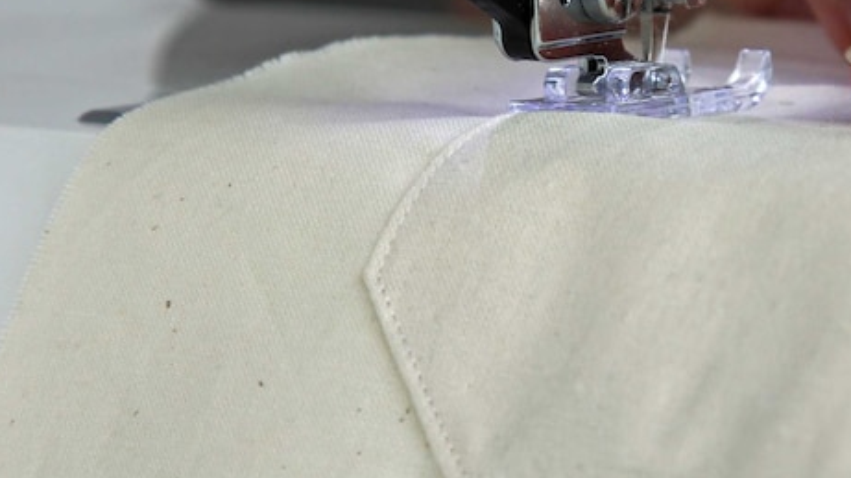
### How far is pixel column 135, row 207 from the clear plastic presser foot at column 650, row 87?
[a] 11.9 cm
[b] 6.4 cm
[b]

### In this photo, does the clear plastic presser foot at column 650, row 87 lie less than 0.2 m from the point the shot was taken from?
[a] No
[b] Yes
[a]

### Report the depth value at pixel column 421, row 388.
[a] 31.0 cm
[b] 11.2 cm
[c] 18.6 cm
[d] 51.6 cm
[a]

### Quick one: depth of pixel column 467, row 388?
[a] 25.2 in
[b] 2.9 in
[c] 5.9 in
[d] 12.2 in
[d]

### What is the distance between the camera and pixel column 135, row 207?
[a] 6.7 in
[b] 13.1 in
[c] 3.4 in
[b]

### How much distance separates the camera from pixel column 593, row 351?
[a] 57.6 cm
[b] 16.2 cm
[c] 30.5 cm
[c]

